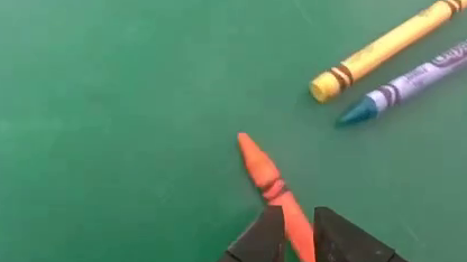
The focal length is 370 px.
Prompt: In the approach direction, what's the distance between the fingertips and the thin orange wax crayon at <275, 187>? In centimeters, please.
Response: 1.7 centimeters

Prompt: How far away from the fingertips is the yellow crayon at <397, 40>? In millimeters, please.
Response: 80 millimeters

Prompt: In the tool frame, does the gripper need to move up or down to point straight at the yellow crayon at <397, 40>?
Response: up

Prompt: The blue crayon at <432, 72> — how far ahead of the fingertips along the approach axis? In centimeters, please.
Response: 4.5 centimeters

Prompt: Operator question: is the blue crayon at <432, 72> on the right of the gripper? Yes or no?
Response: yes

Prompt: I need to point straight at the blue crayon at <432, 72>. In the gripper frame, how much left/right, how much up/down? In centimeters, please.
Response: right by 5.3 centimeters, then up by 3.9 centimeters

